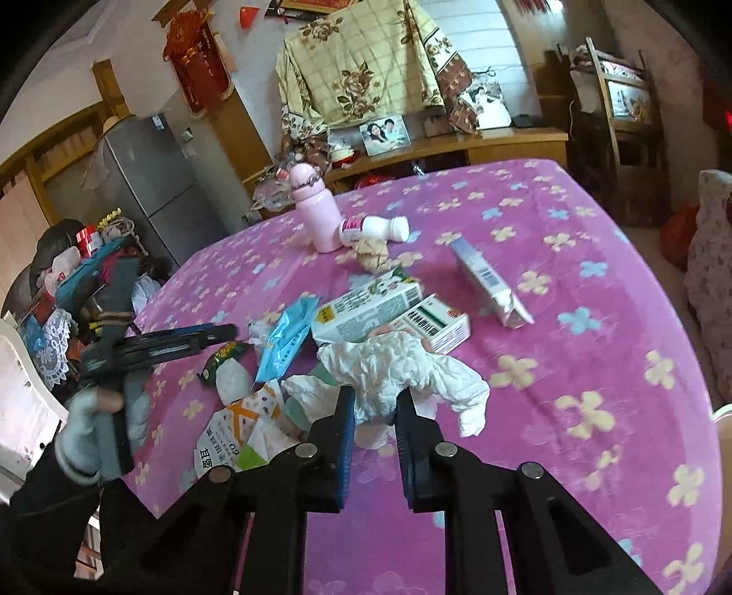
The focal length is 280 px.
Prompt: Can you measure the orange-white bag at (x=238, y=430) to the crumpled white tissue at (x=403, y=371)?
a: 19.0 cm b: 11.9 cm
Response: a: 19.0 cm

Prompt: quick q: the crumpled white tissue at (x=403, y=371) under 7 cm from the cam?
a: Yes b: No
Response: b: No

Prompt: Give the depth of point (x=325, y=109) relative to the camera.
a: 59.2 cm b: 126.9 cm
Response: b: 126.9 cm

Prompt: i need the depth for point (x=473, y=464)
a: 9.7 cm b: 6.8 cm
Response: b: 6.8 cm

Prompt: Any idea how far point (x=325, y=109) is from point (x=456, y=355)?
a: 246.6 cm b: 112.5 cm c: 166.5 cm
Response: c: 166.5 cm

